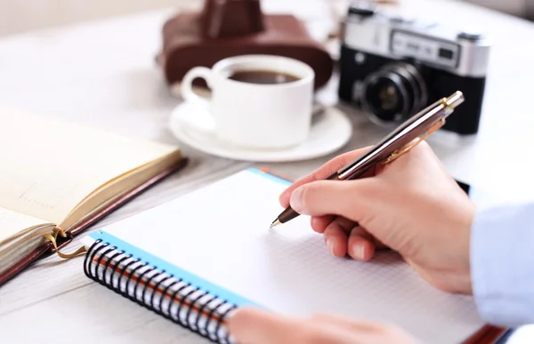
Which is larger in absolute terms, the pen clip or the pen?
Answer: the pen
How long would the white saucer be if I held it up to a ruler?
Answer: 135 millimeters
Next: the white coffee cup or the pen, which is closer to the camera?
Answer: the pen
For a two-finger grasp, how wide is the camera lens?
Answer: 51 millimeters
